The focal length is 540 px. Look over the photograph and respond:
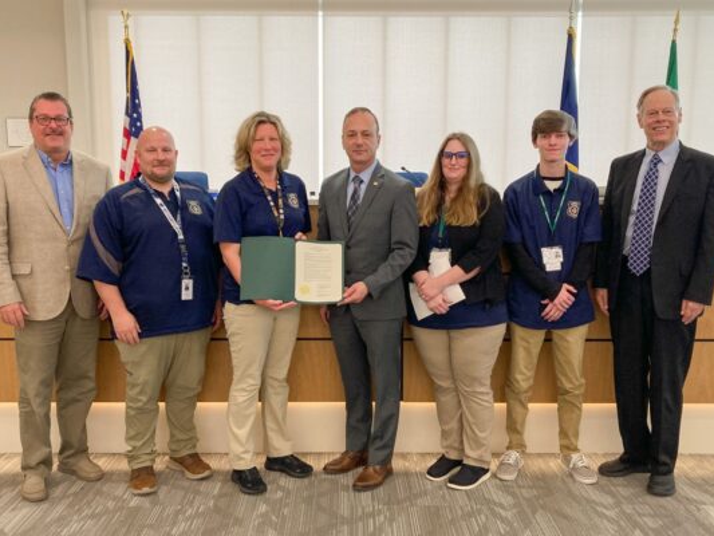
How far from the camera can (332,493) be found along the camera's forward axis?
240cm

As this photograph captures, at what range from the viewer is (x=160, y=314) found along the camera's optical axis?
2.33 m

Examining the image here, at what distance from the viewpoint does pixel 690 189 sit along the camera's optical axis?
225 cm

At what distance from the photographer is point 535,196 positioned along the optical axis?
240 cm

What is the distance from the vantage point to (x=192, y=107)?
563cm

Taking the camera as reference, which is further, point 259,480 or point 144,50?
point 144,50

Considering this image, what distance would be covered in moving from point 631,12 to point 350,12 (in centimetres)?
286

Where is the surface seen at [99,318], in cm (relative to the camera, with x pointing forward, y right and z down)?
(250, -119, 23)

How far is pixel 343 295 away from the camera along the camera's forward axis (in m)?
2.27

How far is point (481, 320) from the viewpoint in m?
2.33

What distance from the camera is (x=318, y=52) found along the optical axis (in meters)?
5.52

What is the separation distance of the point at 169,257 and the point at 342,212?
0.77m

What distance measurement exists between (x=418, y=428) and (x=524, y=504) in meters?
0.65

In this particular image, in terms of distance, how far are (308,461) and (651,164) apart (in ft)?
6.97

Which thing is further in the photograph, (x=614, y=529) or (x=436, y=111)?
(x=436, y=111)

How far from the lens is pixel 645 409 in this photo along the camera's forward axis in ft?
8.23

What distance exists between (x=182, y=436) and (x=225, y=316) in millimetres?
666

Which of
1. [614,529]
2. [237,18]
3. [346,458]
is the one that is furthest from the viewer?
[237,18]

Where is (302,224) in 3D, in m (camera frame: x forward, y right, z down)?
(2.42, -0.25, -0.20)

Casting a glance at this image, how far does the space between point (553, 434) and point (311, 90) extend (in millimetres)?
4145

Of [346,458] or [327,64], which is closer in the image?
[346,458]

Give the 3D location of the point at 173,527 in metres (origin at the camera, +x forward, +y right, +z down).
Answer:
(2.14, -0.73, 1.03)

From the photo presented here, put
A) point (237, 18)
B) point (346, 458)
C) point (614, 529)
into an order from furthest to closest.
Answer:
point (237, 18) > point (346, 458) > point (614, 529)
